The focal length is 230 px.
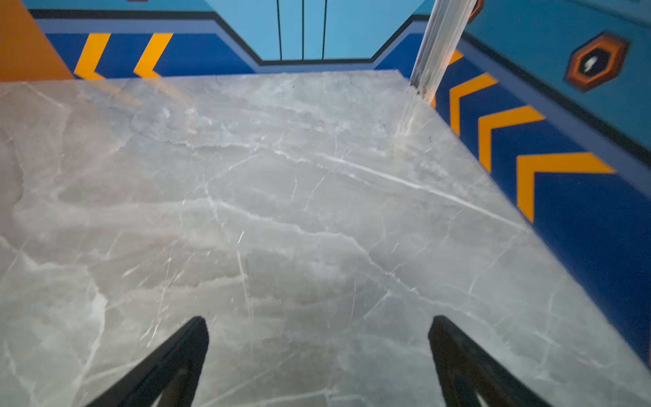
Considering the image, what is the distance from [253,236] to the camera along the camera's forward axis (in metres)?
0.204

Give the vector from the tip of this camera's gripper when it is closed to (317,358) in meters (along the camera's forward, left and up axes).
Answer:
(0.058, -0.001, -0.050)

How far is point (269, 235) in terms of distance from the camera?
0.205m

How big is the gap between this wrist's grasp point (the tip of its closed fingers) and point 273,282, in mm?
94

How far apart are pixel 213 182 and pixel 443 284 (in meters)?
0.232

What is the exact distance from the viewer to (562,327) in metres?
0.173

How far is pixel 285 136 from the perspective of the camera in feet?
0.954

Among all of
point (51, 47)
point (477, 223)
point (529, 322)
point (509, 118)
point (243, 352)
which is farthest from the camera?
point (51, 47)

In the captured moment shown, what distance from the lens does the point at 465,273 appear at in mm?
194

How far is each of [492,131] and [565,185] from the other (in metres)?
0.112

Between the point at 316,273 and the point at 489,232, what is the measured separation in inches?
6.83

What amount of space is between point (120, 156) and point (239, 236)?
17.6 centimetres

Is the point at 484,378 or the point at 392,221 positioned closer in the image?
the point at 484,378

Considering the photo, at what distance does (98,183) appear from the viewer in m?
0.229

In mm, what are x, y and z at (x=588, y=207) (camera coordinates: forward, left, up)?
(232, -275, -10)

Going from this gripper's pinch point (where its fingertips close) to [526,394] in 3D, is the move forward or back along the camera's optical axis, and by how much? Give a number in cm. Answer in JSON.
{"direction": "back", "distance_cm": 3.7}

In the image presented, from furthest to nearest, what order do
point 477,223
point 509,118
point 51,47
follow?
point 51,47 > point 509,118 > point 477,223

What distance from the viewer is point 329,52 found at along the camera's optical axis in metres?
0.397

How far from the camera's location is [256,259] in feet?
0.628

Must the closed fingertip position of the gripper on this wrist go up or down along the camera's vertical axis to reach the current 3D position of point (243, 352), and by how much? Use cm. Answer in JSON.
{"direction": "down", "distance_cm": 4.7}

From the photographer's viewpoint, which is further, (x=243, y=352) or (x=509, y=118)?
(x=509, y=118)

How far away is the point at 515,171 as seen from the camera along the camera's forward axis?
302mm

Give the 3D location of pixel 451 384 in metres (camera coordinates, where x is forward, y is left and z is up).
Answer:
(0.081, -0.047, -0.062)

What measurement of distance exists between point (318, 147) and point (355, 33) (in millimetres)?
233

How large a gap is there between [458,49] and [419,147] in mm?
214

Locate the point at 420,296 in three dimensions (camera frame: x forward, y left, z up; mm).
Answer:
(180, -81, -74)

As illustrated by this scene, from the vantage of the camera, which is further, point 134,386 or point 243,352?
point 243,352
